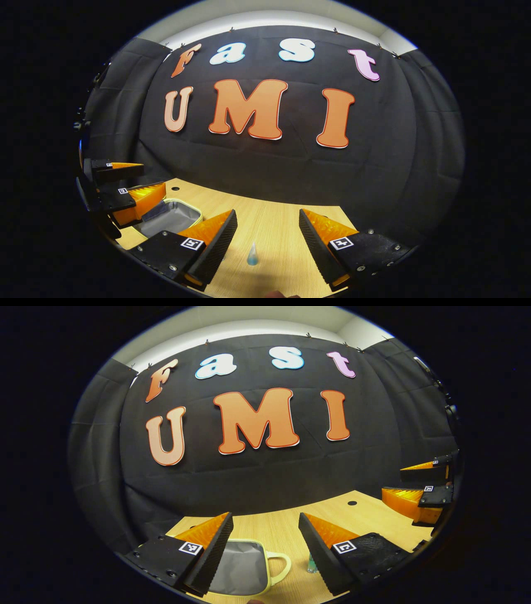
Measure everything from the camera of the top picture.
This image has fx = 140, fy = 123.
- The surface at [345, 231] or the surface at [335, 175], farther from camera? Answer in a sentence.
- The surface at [335, 175] sits farther back.
- How far back from the lens is the surface at [261, 173]? Tell me briefly.
- Roughly 62.0 cm from the viewpoint.
- What distance is the surface at [215, 185] from the camera at? Tell me briefly.
- Maybe 69.1 cm.
- Estimate how far from the lens the surface at [193, 218] is. Answer in a sentence.
- The surface at [193, 218] sits about 41.4 cm away.
- How far is the surface at [302, 159] from where the picture was taken? Answer in a sentence.
- The surface at [302, 159] sits about 57.1 cm away.
- Depth estimate for the surface at [302, 63], please. Tell me briefly.
- 47.3 cm or so.
